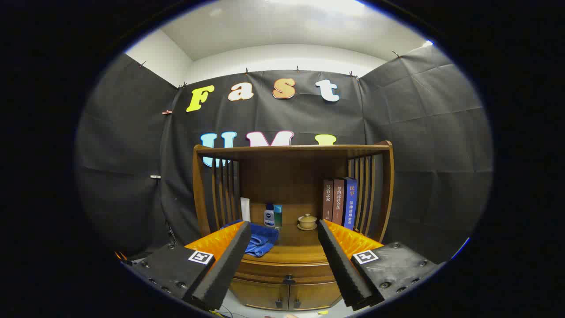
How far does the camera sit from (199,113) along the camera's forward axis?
3.636 ft

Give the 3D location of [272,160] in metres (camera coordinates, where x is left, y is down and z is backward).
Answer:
(0.065, -0.025, -0.698)

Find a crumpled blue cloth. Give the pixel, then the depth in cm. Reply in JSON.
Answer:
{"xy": [260, 240], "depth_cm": 39.5}

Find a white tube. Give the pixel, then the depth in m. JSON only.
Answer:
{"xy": [245, 210], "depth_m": 0.611}

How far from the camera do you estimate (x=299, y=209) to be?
669mm

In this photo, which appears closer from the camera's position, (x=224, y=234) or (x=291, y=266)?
(x=224, y=234)

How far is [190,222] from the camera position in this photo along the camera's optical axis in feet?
3.354

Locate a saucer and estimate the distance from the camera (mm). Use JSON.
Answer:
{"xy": [306, 228], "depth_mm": 564}

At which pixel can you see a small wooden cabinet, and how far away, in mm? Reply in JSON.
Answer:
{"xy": [291, 207], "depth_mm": 673}

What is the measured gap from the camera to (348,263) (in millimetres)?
61

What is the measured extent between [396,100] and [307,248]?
128.8 cm

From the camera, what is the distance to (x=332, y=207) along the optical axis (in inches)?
19.49

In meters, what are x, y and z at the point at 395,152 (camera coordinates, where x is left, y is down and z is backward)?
(-0.785, -0.106, -0.817)

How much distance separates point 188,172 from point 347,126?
145.0cm

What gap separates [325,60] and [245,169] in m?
1.774

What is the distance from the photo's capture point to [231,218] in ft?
1.811

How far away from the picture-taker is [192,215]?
1.032 metres

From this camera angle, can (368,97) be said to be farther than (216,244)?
Yes

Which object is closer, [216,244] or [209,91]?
[216,244]

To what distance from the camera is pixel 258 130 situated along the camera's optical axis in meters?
1.151

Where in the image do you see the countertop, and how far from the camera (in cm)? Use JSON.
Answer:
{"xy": [300, 247], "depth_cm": 42.8}

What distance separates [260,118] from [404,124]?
1165mm

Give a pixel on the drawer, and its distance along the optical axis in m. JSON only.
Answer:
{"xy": [286, 270], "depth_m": 0.310}
